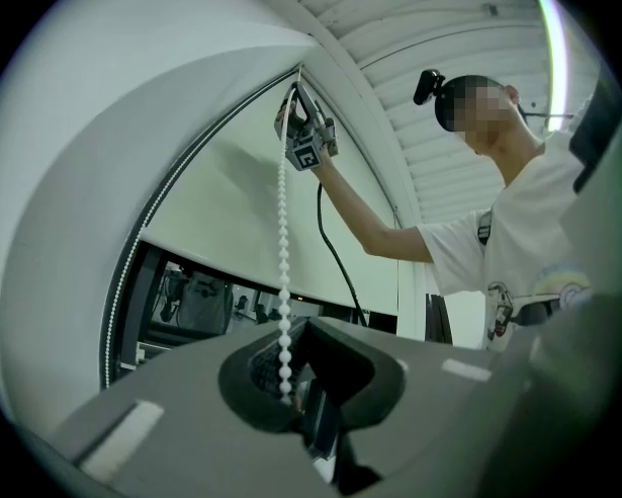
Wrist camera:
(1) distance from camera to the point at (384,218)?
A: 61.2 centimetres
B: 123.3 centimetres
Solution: B
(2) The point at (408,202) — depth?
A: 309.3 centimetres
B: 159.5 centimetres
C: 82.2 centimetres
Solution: B
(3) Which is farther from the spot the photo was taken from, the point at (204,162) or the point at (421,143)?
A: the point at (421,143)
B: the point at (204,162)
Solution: A
